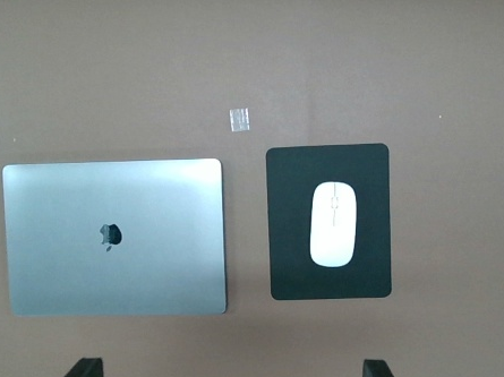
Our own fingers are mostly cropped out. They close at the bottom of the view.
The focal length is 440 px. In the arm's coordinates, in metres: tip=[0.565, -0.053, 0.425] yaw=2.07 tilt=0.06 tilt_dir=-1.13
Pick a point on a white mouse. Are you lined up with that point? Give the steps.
White mouse: at (334, 198)
Where the gripper would land: (274, 223)
Offset right in the image ≈ 0.081 m
Offset up in the image ≈ 0.032 m
Image right, in the arm's axes = (cos(yaw), sin(yaw)) = (cos(2.07), sin(2.07)) = (-0.479, 0.878)
Image up, in the arm's axes = (-sin(yaw), cos(yaw)) = (-0.878, -0.479)
Move = offset right × image right + offset up × image up = 0.081 × (-0.479, 0.878) + 0.032 × (-0.878, -0.479) = (-0.067, 0.056) m
New position = tip + move = (0.565, -0.053) + (-0.067, 0.056) = (0.498, 0.003) m
Distance to move = √((-0.067)² + 0.056²) = 0.087 m
Lined up (within 0.02 m)? 0.087 ≥ 0.02, so no
